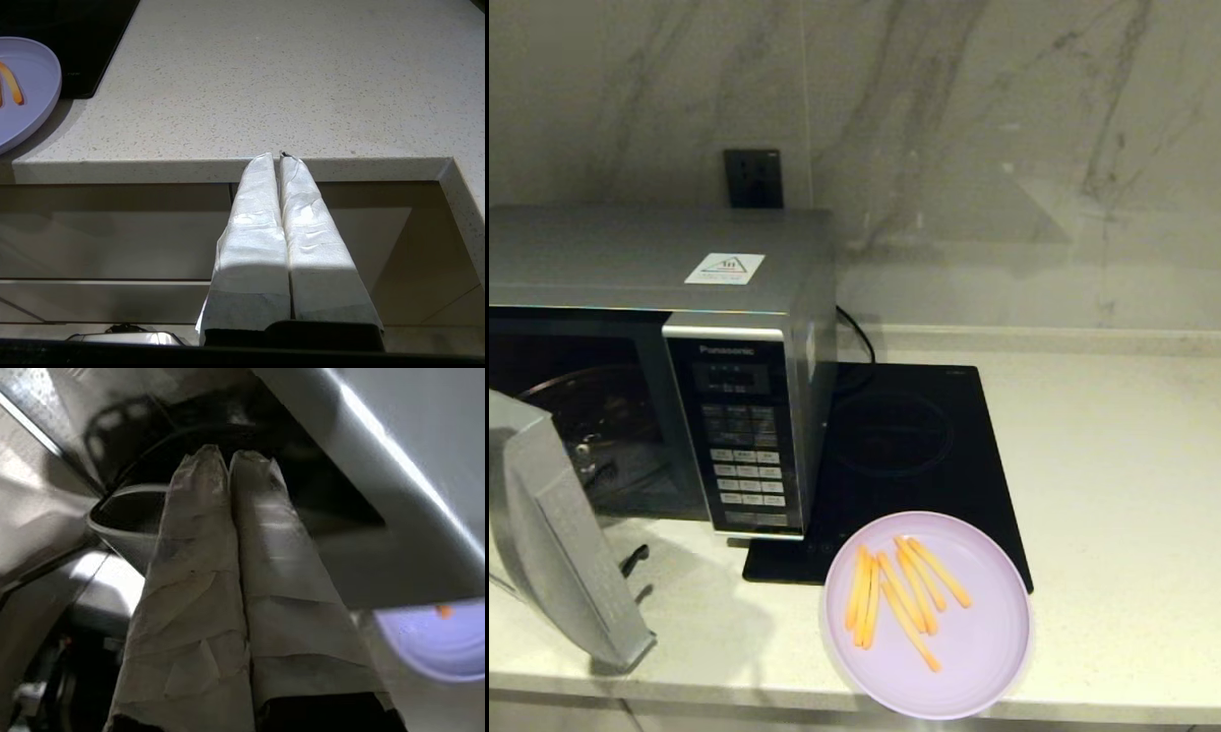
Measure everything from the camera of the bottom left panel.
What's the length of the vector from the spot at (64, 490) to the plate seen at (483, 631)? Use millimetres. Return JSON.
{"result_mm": 343}
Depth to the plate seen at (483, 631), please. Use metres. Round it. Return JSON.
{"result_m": 0.49}
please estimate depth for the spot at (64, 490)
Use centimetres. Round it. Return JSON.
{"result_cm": 35}
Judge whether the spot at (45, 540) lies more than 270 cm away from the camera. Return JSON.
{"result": false}
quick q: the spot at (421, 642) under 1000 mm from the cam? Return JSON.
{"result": true}
